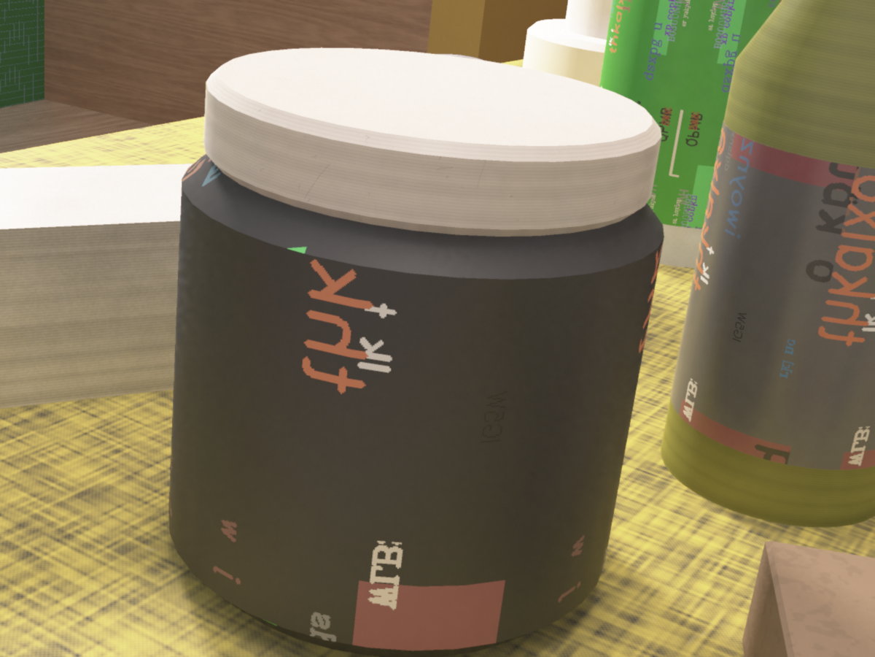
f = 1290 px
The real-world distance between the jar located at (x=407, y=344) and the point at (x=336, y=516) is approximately 3.4 cm.
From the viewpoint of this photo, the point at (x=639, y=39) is 45.4 cm away.
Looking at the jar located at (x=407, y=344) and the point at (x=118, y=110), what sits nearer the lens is the jar located at (x=407, y=344).
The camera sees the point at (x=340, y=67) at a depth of 24.5 cm.
